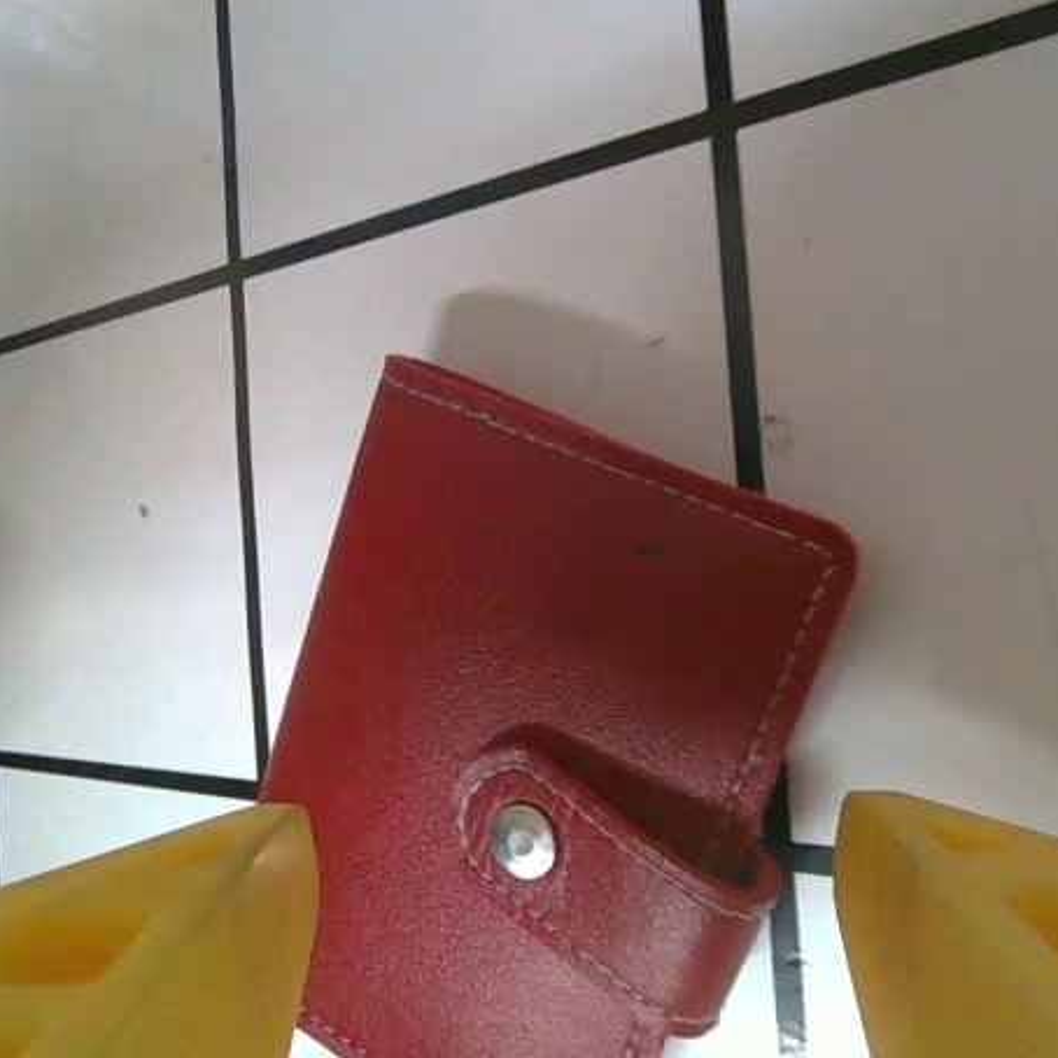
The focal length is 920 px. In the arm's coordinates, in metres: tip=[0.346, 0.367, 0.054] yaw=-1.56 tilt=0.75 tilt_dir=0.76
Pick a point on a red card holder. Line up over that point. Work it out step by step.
Red card holder: at (569, 628)
Going straight down, the gripper lands at: (677, 794)
Error right in the image: about -0.014 m
Error up in the image: about 0.021 m
Image right, in the arm's axes = (cos(yaw), sin(yaw)) = (cos(-1.56), sin(-1.56)) = (0.011, -1.000)
Image up, in the arm's axes = (-sin(yaw), cos(yaw)) = (1.000, 0.011)
Move = error right * image right + error up * image up = -0.014 * (0.011, -1.000) + 0.021 * (1.000, 0.011) = (0.021, 0.014) m
Goal = tip + move = (0.346, 0.367) + (0.021, 0.014) = (0.367, 0.381) m
Length of the move = sqrt(0.021^2 + 0.014^2) = 0.025 m
Already lined up (within 0.02 m)? 0.025 >= 0.02, so no
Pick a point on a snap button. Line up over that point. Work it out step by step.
Snap button: at (523, 842)
Going straight down, the gripper lands at: (677, 794)
Error right in the image: about -0.020 m
Error up in the image: about -0.007 m
Image right, in the arm's axes = (cos(yaw), sin(yaw)) = (cos(-1.56), sin(-1.56)) = (0.011, -1.000)
Image up, in the arm's axes = (-sin(yaw), cos(yaw)) = (1.000, 0.011)
Move = error right * image right + error up * image up = -0.020 * (0.011, -1.000) + (-0.007) * (1.000, 0.011) = (-0.007, 0.020) m
Goal = tip + move = (0.346, 0.367) + (-0.007, 0.020) = (0.339, 0.387) m
Length of the move = sqrt((-0.007)^2 + 0.020^2) = 0.021 m
Already lined up (within 0.02 m)? 0.021 >= 0.02, so no
